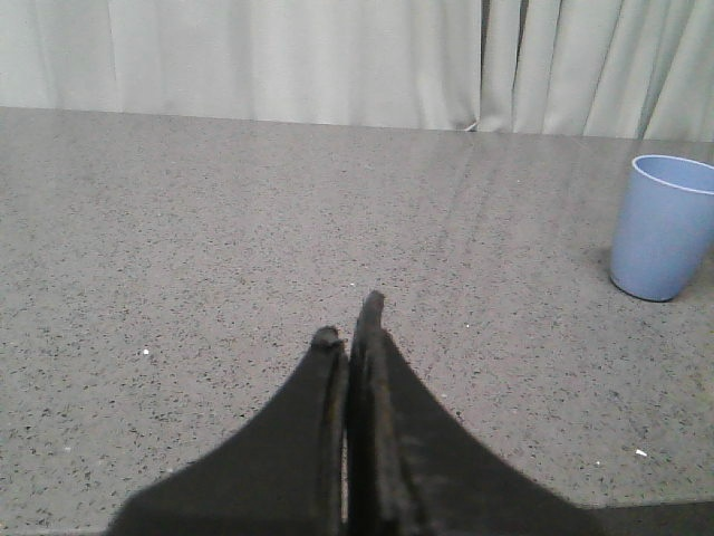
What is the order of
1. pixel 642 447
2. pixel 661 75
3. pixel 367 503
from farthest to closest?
1. pixel 661 75
2. pixel 642 447
3. pixel 367 503

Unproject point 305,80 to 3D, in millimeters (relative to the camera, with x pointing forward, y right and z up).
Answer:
(796, -77, 235)

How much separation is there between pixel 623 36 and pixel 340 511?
89.6cm

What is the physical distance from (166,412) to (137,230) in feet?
0.745

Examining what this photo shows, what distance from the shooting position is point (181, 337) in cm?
37.4

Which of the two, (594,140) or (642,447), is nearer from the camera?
(642,447)

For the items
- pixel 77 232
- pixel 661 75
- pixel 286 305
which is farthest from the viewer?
pixel 661 75

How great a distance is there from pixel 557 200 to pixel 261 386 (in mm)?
440

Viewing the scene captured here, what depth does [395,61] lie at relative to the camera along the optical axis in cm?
79.4

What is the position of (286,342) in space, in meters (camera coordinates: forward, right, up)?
(0.379, -0.050, -0.069)

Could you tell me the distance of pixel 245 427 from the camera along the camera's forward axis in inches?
3.08

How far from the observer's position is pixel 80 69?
75.0 centimetres

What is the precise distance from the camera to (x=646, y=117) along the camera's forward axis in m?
0.890

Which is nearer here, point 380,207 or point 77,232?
point 77,232

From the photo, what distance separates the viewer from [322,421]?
8.0 centimetres

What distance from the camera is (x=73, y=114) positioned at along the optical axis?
0.758m

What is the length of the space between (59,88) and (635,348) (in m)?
0.767

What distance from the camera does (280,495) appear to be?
6.0cm

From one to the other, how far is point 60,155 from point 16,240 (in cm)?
19.9

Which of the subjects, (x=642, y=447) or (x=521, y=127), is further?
(x=521, y=127)

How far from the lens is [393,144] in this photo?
2.512 feet

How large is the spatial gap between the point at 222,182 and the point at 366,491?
55.5 cm

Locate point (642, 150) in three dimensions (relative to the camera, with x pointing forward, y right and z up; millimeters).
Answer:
(839, 432, 141)
